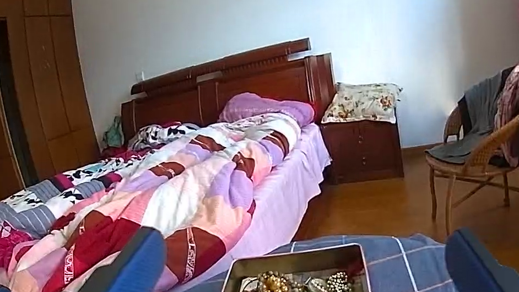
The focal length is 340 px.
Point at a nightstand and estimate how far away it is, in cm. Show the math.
Pixel: (365, 149)
Edge pixels: (330, 153), (400, 146)
Span in pixels = √((400 - 330)² + (153 - 146)²) = 70 px
Actual span ≈ 49.2 cm
Distance = focal length · actual span / span in pixels = 340 · 49.2 / 70 = 239.0 cm
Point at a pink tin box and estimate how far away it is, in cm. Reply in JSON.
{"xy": [322, 261], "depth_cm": 48.9}
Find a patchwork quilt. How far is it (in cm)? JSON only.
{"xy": [65, 226], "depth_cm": 97.0}
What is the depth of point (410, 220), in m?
1.717
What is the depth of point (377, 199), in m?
2.062
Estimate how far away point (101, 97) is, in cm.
323.2
